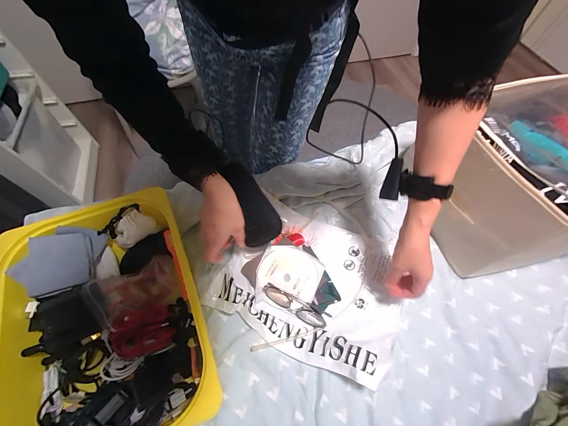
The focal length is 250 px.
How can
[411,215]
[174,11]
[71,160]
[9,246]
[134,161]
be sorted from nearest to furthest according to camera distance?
[411,215], [9,246], [174,11], [71,160], [134,161]

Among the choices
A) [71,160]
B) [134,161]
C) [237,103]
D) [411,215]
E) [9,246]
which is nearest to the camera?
[411,215]

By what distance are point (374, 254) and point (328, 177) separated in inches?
8.47

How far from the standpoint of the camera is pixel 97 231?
502 mm

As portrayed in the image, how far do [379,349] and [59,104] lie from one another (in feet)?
5.562

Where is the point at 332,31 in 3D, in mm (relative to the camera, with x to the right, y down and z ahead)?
(90, -337, 460)

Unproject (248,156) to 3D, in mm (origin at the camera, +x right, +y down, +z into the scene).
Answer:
(-140, -222, 981)

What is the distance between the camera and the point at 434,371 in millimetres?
444

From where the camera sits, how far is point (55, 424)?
1.260 ft

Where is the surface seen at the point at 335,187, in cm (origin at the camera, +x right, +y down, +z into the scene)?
(12.8, -6.4, 61.4)

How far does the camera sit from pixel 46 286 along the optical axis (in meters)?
0.423

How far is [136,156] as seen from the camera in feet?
4.792

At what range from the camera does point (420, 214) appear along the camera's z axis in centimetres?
36.4

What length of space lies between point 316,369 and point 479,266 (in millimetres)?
373

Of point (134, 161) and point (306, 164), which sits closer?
point (306, 164)

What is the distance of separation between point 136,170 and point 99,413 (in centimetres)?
126.3

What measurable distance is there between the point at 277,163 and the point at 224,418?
54.7 cm

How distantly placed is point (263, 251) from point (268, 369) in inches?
8.50

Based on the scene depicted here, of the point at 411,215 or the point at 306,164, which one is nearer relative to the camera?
the point at 411,215

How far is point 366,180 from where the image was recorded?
2.051 feet

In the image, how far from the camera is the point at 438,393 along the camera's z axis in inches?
16.88

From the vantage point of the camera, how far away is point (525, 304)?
50.1 centimetres

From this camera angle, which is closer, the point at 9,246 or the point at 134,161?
the point at 9,246
